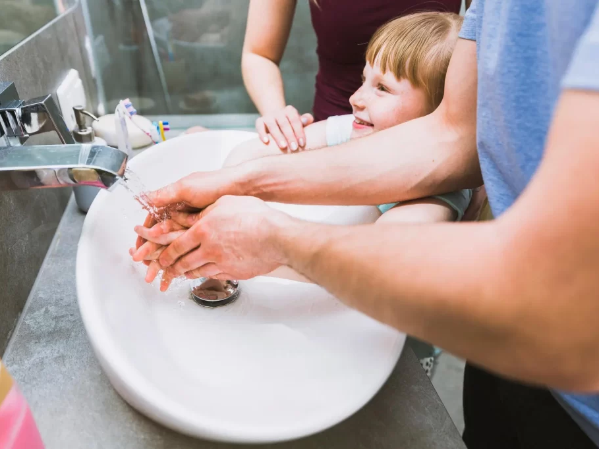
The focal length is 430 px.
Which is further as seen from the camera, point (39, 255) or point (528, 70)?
point (39, 255)

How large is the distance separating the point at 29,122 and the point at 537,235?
625 mm

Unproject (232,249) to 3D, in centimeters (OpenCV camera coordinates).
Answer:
(-9, 3, 59)

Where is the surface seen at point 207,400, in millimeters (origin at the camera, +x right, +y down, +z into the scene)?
(-105, 201, 490)

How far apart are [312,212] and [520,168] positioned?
0.46 metres

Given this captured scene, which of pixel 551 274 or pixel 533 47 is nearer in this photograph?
pixel 551 274

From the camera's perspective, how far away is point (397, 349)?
1.73ft

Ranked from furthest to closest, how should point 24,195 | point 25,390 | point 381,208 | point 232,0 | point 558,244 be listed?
point 232,0
point 381,208
point 24,195
point 25,390
point 558,244

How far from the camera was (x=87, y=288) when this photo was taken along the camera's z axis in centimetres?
51

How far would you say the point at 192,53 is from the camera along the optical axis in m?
1.48

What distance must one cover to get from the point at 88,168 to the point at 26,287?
31cm

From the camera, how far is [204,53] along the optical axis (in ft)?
4.86

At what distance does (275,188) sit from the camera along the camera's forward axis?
0.71m

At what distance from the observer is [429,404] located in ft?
1.87

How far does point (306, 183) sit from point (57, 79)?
57 centimetres

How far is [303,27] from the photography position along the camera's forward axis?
1.47m

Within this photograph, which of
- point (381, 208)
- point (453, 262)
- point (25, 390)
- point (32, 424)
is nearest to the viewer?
point (453, 262)

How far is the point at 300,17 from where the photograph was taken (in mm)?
1447

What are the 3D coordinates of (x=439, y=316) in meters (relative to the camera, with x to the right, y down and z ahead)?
(0.10, 0.07, 0.32)

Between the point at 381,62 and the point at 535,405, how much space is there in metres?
0.72

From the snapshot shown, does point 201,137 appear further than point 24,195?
Yes

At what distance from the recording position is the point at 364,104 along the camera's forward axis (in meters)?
0.98

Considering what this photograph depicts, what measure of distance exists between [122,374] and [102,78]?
1.14 m
